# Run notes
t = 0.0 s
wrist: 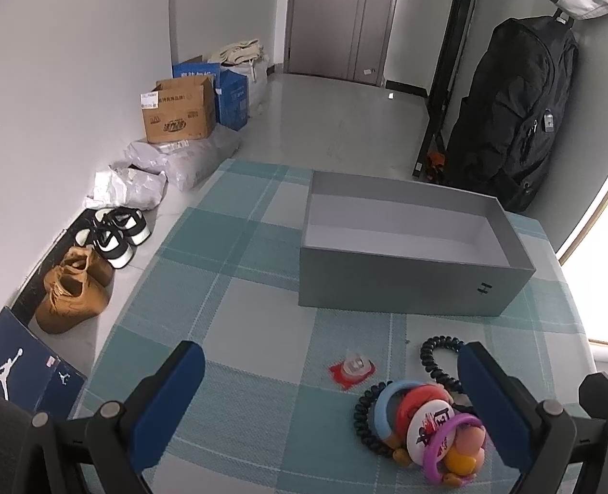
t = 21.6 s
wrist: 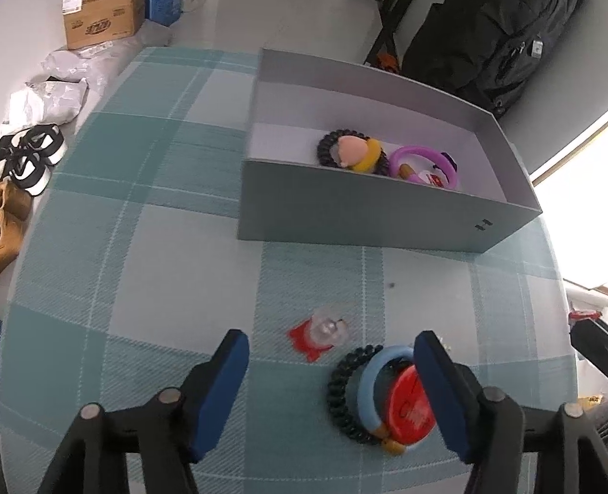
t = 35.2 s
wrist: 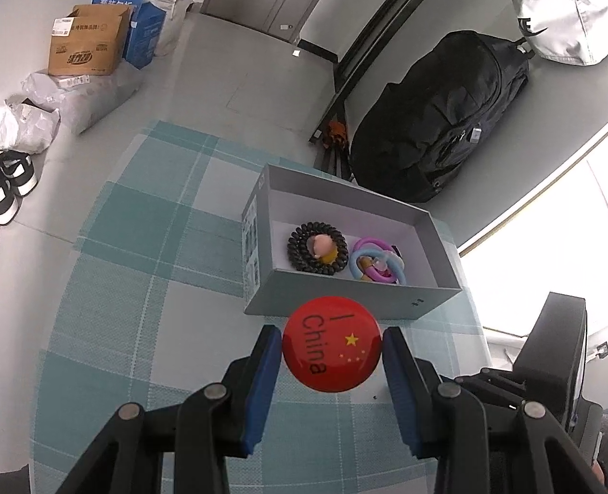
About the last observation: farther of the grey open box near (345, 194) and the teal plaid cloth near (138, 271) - The grey open box.
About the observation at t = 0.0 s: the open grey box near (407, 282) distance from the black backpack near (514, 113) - 0.415 metres.
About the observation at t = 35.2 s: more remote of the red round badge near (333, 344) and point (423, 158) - Point (423, 158).
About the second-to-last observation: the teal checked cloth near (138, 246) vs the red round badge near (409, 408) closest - The red round badge.
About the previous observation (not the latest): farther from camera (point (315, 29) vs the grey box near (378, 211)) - Point (315, 29).
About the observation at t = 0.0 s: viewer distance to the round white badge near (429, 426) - 0.133 metres.
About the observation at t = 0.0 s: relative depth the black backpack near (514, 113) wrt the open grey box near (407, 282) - 0.175 metres.
